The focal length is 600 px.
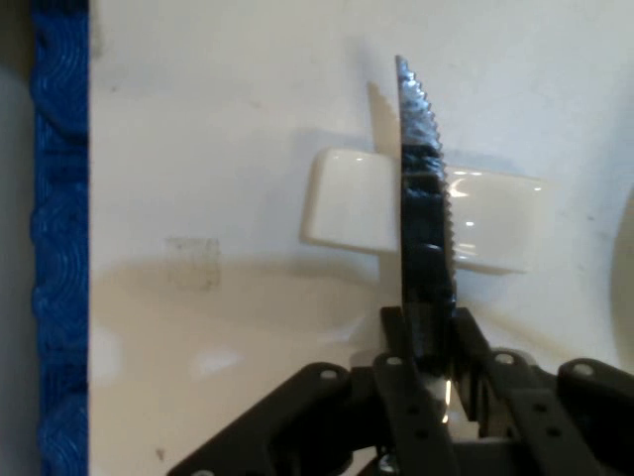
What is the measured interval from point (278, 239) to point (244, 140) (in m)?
0.04

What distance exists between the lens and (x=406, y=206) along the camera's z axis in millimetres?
176

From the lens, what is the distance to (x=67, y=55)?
1.363 feet

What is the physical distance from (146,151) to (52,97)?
0.816 ft

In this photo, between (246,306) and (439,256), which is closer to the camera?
(439,256)

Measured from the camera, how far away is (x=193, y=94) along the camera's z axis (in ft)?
0.70

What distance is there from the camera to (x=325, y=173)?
20.2 cm

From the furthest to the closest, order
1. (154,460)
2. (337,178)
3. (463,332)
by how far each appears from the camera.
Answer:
1. (154,460)
2. (337,178)
3. (463,332)

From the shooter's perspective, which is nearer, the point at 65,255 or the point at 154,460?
the point at 154,460

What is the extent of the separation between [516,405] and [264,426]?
47 mm

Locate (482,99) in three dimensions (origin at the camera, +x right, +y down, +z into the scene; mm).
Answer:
(57, -48, 208)

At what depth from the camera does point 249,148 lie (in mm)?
214

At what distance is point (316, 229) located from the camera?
205 millimetres

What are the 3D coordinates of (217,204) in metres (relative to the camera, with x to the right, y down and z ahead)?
(-0.036, -0.012, 0.216)

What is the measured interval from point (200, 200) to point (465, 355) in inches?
4.38

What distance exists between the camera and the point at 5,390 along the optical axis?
498 mm

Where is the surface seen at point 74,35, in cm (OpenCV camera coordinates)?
(-16.6, -13.8, 41.3)

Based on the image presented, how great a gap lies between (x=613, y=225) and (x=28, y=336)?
452 millimetres

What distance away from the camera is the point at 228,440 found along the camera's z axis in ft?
0.36

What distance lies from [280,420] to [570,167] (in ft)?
0.47

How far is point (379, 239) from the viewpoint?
20.2 cm

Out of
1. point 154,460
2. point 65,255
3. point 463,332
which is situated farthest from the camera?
point 65,255

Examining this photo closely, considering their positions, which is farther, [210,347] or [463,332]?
[210,347]
